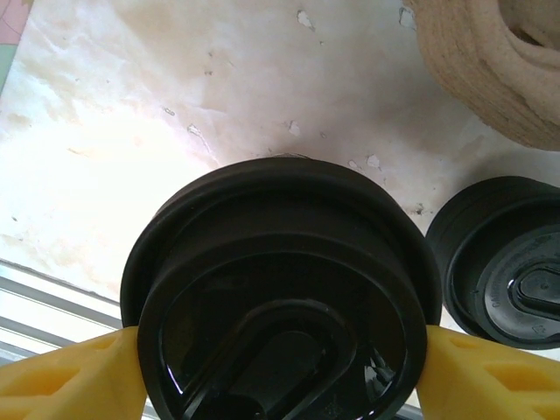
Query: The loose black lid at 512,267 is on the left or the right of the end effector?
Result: Pretty sure it's right.
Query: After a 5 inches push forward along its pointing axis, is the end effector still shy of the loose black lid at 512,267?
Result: no
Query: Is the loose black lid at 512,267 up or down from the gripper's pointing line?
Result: Move the gripper down.
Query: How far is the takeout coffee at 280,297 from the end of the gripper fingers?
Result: Roughly 1.9 centimeters.
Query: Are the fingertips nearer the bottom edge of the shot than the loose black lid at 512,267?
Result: Yes.
